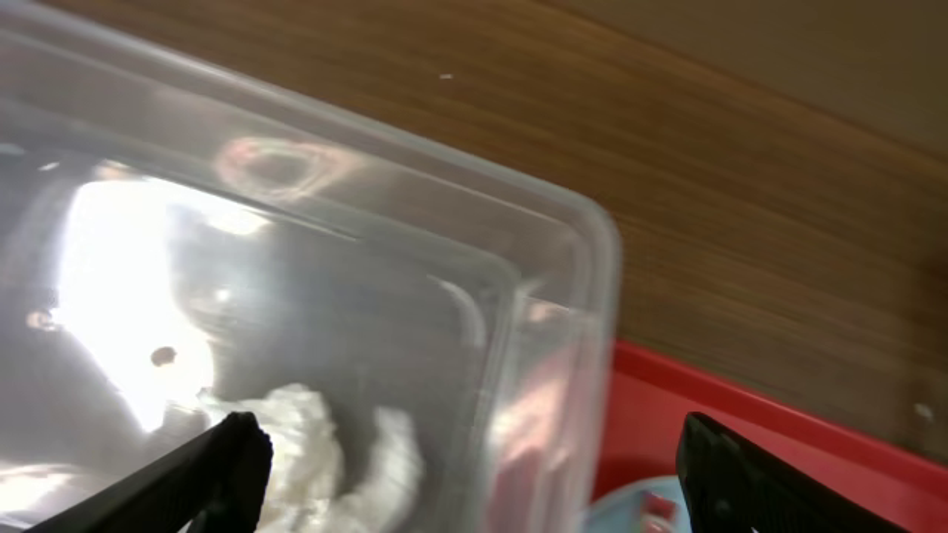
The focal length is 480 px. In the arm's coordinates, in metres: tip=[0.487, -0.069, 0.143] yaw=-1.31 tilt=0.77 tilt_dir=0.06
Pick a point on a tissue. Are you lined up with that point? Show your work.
Tissue: pixel (304, 444)
Spot straight below the gripper: (416, 423)
Gap right in the picture ≈ -0.045 m
Gap up in the picture ≈ -0.008 m
Picture right, in the arm's axes = (cos(yaw), sin(yaw)) = (cos(-1.31), sin(-1.31)) = (0.258, -0.966)
Picture up, in the arm's axes = (-sin(yaw), cos(yaw)) = (0.966, 0.258)
Move = gap right × picture right + gap up × picture up = -0.045 × (0.258, -0.966) + (-0.008) × (0.966, 0.258) = (-0.019, 0.041) m
New position = tip + move = (0.487, -0.069) + (-0.019, 0.041) = (0.468, -0.028) m
Length of the move = √((-0.019)² + 0.041²) = 0.045 m
Lined up (within 0.02 m)? 0.045 ≥ 0.02, so no
